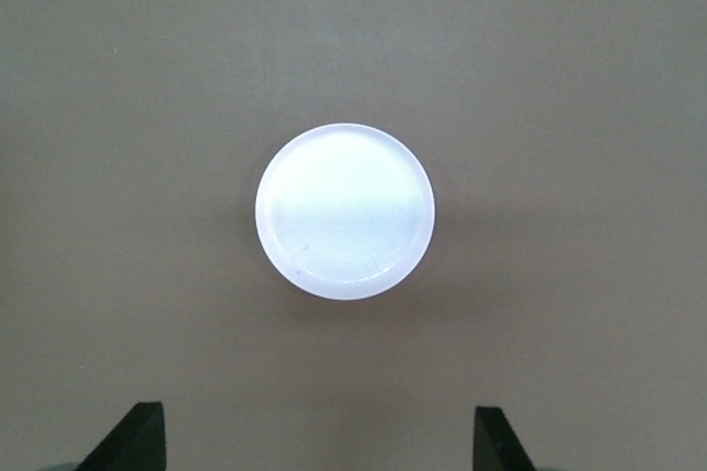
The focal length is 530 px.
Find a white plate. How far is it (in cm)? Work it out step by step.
Position in the image: (345, 200)
Opposite edges: (255, 211), (433, 211)
Size in the image = 433 - 255 = 178 px
True size ≈ 18.4 cm
Distance from the camera = focal length × true size / size in the image = 530 × 18.4 / 178 = 54.8 cm
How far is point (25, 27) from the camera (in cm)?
52.1
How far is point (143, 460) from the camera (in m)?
0.136
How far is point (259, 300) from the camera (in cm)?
57.6
